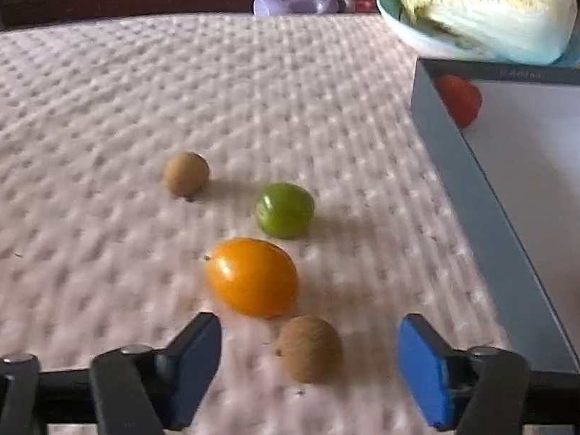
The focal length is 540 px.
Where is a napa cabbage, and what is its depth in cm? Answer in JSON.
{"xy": [477, 0], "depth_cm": 41.8}
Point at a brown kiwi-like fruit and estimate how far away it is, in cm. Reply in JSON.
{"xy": [309, 350], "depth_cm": 19.4}
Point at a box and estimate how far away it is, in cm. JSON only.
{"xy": [484, 196], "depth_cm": 24.2}
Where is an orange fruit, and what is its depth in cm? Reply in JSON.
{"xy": [252, 277], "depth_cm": 21.3}
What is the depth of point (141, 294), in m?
0.230
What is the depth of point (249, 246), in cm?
22.0
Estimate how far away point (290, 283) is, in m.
0.218
